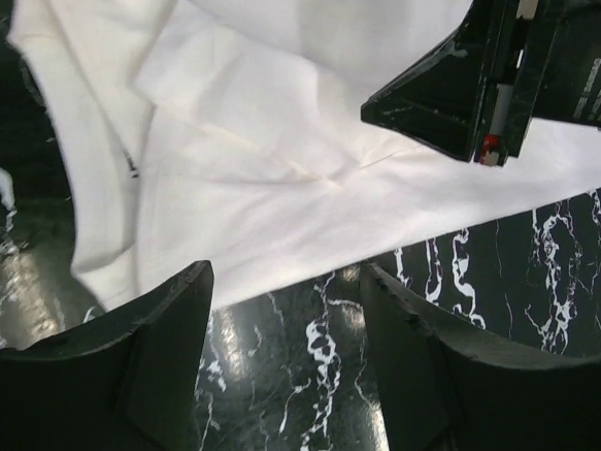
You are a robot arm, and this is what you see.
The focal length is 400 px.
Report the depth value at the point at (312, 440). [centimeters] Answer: 35.7 centimeters
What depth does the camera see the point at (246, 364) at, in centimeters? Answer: 32.4 centimeters
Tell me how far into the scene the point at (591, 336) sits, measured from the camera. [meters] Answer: 0.518 meters
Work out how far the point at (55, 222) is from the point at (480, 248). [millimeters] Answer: 387 millimeters
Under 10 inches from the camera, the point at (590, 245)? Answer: Nope
